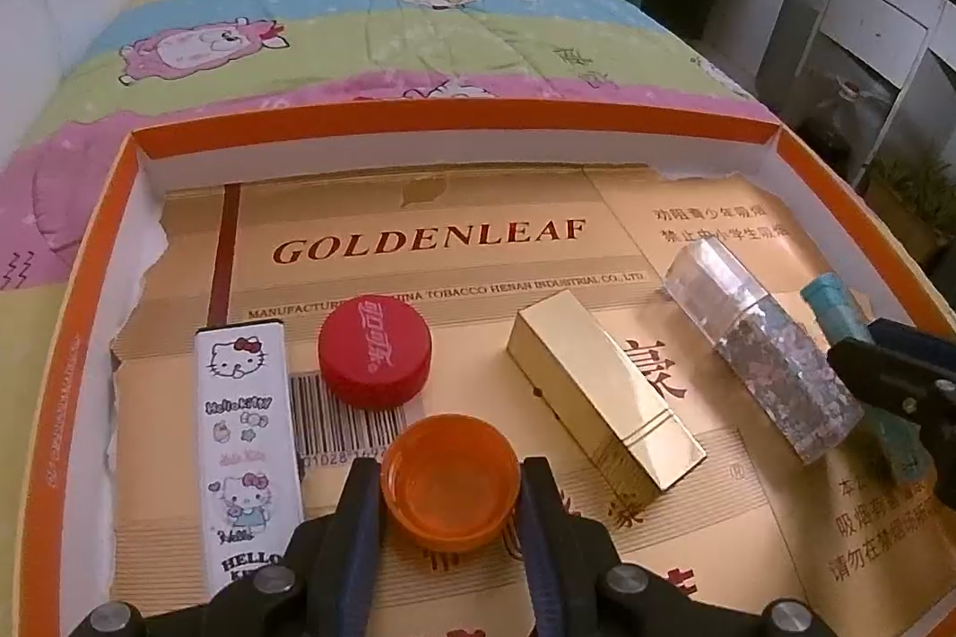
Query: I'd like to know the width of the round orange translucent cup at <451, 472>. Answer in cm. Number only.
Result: 3.0
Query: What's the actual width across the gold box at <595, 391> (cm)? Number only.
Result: 2.4
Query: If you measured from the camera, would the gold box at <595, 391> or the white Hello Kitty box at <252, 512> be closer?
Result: white Hello Kitty box
